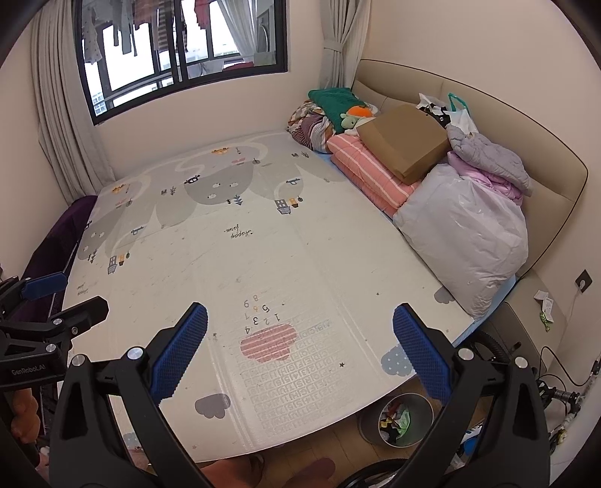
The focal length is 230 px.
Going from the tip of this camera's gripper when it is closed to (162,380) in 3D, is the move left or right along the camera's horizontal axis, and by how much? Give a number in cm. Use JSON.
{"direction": "left", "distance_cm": 5.5}

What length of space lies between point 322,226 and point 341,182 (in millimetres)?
344

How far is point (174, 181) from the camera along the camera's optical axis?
1185 mm

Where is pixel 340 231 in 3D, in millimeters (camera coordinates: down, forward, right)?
(-39, 888, 158)

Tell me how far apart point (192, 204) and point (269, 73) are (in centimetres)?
116.0

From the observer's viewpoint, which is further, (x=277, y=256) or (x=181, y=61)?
(x=181, y=61)

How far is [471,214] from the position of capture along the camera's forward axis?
0.566 m

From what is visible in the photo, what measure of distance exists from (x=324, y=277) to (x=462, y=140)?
69.7 cm

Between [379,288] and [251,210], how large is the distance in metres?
0.602

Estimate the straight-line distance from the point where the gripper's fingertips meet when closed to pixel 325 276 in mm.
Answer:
630

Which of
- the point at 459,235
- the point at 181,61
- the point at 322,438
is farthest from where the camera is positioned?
the point at 181,61

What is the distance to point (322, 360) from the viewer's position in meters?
0.560

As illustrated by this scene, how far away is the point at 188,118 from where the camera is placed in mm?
1339

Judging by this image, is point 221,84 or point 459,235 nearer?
point 459,235

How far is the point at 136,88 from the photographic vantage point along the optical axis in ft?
3.562

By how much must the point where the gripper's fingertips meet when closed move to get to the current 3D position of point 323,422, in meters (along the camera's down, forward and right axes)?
(0.409, 0.308, 0.056)

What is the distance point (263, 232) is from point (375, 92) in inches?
52.12

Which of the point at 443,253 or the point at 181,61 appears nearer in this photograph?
the point at 443,253

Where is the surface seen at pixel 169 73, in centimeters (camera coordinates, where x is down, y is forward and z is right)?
(-120.8, 112.0, -93.8)

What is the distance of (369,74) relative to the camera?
1.315m

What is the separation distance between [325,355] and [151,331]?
0.546m

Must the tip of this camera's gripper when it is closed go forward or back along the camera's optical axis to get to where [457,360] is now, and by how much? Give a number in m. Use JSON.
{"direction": "back", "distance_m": 0.064}

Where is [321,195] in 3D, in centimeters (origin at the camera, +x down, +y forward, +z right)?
(-21.0, 104.1, 9.7)

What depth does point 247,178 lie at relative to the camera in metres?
1.158

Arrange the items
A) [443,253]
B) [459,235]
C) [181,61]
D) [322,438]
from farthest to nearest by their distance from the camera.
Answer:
[181,61], [322,438], [443,253], [459,235]

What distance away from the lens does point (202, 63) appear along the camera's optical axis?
1.247 meters

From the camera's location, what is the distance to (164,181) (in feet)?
3.956
